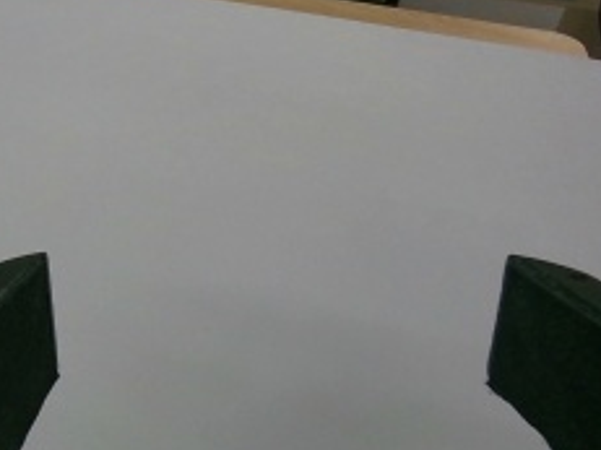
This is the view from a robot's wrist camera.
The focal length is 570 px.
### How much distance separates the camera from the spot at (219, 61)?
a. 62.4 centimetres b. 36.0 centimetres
b

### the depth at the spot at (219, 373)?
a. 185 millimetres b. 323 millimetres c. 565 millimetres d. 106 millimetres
a

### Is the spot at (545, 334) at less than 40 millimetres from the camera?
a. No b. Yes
a

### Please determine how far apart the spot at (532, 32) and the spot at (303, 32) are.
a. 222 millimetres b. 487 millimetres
a

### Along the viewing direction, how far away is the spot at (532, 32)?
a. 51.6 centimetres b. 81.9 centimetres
a

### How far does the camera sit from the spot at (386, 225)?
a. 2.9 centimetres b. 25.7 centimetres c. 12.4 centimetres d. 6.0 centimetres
b

